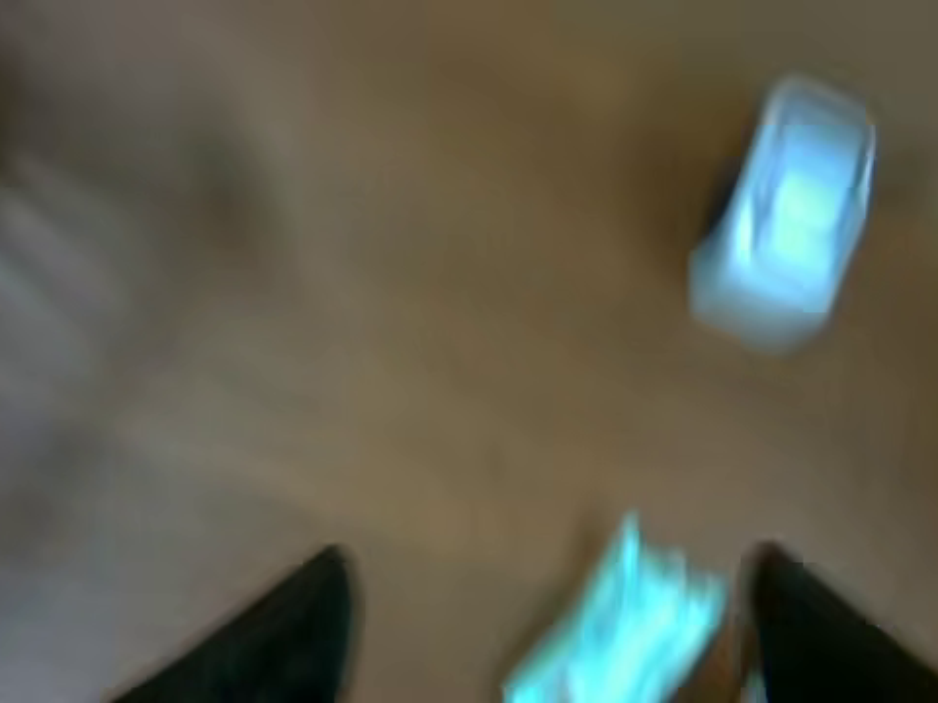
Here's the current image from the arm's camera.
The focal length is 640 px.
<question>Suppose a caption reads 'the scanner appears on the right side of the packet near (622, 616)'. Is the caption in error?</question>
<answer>no</answer>
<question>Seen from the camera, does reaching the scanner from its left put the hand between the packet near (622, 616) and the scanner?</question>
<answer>yes</answer>
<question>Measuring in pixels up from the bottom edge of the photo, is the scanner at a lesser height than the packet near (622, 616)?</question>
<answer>no</answer>
